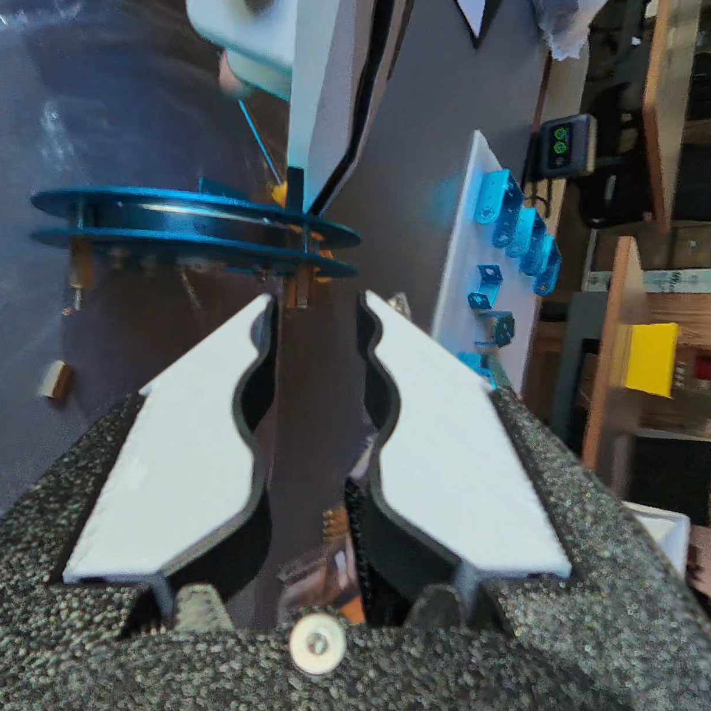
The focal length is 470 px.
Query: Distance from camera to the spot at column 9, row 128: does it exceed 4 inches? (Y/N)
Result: Y
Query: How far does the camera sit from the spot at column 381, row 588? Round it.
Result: About 0.39 meters from the camera.
